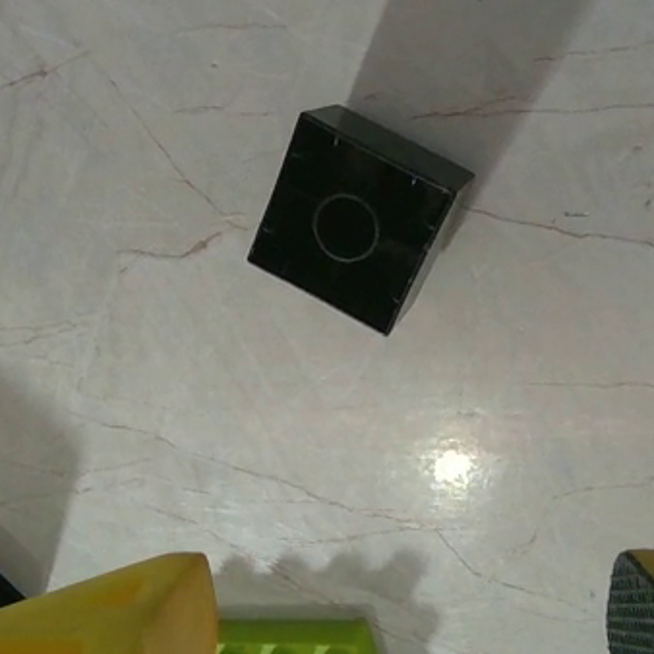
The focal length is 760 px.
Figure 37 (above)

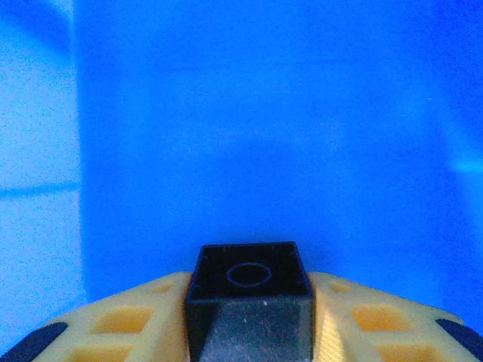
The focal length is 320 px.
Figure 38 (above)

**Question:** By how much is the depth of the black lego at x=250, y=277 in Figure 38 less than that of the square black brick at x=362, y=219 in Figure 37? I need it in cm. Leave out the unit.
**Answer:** 4.9

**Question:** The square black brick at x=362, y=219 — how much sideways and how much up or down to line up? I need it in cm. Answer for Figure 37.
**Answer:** left: 0.9, then up: 2.5

